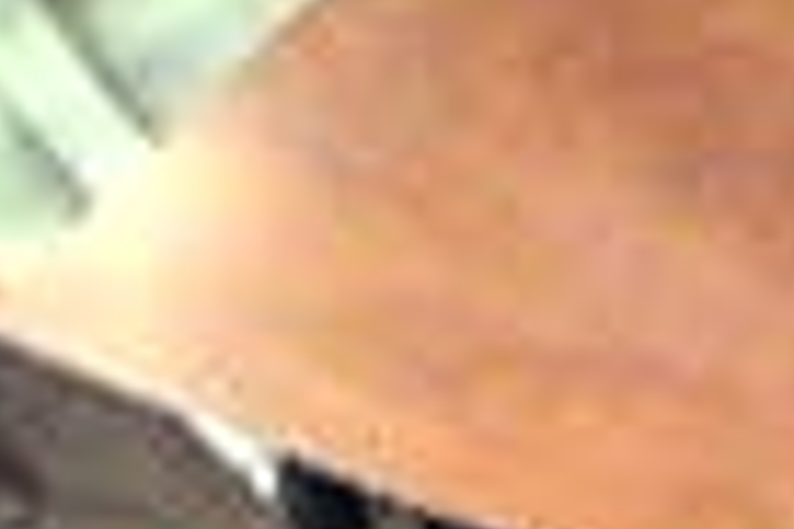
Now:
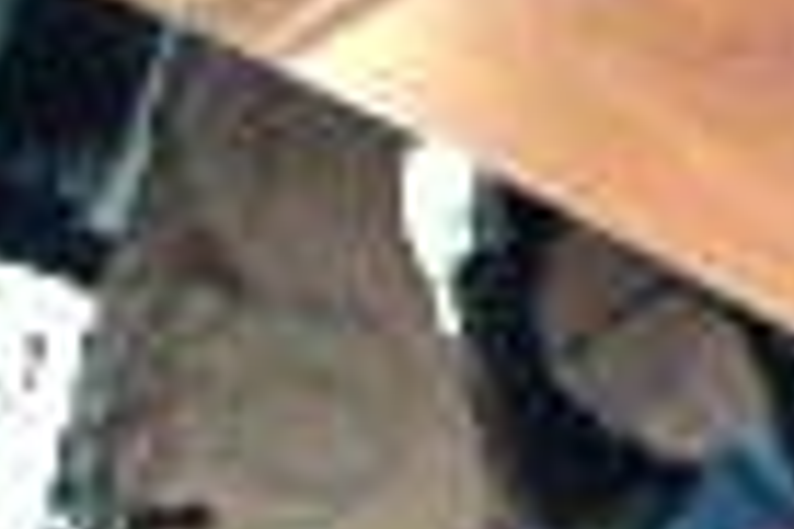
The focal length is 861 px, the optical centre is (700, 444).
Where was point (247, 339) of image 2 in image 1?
out of view
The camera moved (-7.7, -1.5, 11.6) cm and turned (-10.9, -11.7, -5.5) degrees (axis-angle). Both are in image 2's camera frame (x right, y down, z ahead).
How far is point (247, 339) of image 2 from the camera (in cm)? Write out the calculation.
Same point in image 1: out of view, so can't triangulate
Estimated depth ≈ 100.8 cm
